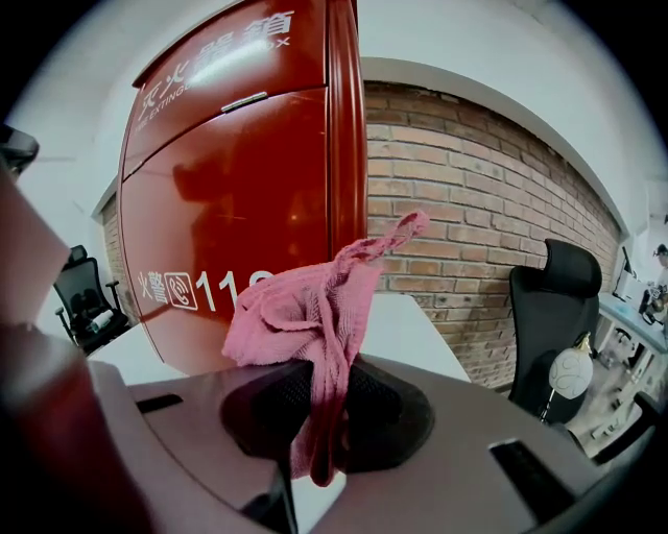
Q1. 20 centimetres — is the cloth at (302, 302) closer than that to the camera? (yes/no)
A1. Yes.

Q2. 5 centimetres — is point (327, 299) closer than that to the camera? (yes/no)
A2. No.

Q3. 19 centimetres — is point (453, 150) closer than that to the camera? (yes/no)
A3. No.

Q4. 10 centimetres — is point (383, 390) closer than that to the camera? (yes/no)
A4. Yes.

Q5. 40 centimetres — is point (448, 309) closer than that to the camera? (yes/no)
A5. No.

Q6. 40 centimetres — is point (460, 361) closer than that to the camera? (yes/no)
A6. No.

